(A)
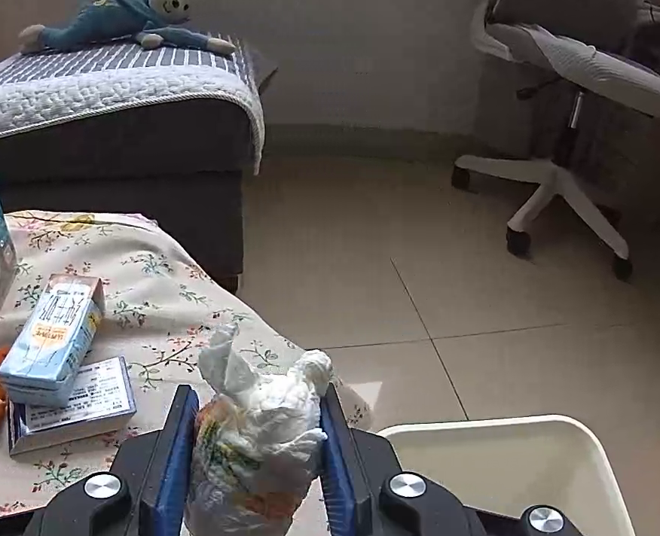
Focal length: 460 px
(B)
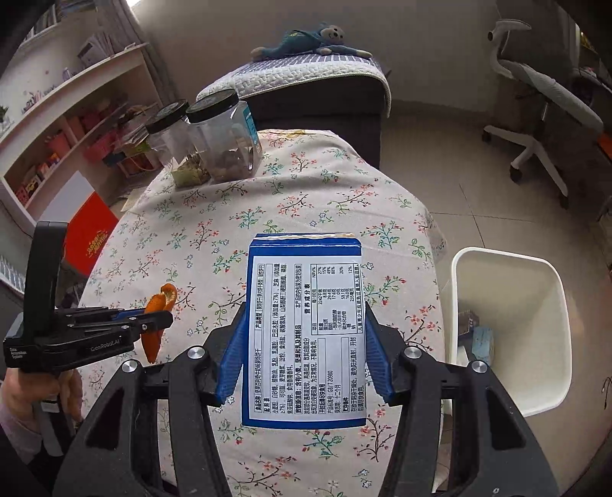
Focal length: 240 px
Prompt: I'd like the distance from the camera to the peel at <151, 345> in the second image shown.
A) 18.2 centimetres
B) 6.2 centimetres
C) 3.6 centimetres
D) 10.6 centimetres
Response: A

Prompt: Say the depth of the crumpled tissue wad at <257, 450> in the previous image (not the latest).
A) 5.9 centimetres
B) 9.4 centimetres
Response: B

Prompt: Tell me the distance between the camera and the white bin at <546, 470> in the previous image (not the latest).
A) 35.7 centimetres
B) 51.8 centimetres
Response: A

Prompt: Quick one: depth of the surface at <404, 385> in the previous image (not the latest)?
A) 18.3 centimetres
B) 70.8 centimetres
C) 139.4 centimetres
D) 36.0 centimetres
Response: B

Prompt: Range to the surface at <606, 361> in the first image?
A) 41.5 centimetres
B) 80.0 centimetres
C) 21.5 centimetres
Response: B

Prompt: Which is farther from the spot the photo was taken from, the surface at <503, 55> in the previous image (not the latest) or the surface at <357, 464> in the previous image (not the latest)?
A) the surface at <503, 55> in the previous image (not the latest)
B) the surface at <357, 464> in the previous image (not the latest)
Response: A

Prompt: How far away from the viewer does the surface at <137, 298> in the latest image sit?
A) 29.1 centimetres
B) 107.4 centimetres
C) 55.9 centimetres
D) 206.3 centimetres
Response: A

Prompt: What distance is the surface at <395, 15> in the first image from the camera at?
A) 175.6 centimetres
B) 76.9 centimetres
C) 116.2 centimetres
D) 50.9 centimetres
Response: C

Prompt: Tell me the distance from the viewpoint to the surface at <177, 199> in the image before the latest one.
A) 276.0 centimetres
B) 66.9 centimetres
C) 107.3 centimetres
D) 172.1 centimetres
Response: B

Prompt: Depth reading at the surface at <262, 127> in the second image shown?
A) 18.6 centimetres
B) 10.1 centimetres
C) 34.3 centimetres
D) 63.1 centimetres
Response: D

